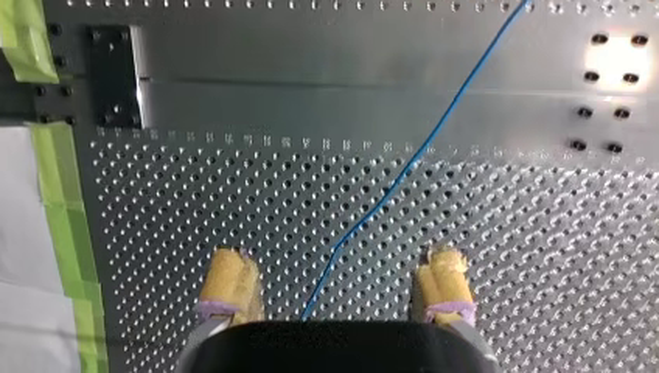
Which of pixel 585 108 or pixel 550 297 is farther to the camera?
pixel 550 297

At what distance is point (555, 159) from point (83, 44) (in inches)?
18.12

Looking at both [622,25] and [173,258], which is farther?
[173,258]

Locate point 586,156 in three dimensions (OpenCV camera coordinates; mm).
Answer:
(226, -38, 417)

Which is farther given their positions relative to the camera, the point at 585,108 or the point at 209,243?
the point at 209,243

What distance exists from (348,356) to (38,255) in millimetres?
599

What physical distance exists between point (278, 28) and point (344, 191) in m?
0.165

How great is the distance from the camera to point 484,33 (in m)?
0.397

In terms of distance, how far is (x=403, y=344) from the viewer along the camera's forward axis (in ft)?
0.263

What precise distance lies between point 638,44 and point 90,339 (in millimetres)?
663

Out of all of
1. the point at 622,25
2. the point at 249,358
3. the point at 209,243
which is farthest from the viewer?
the point at 209,243

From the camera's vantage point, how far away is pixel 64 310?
0.582m

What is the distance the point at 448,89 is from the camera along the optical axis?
16.42 inches

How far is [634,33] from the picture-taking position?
1.242ft

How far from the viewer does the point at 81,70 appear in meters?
0.469

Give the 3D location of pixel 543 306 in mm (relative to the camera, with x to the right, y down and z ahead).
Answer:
(213, 108, 474)

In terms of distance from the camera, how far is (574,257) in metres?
0.450

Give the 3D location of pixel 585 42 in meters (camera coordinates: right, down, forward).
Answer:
(0.209, -0.129, 0.387)

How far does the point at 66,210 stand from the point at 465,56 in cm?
45.4

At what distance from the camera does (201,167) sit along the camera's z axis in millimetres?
484

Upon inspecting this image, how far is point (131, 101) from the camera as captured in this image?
467mm

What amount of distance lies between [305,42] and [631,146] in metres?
0.301

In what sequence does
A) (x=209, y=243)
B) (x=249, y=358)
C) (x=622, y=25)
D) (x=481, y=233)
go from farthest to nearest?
1. (x=209, y=243)
2. (x=481, y=233)
3. (x=622, y=25)
4. (x=249, y=358)
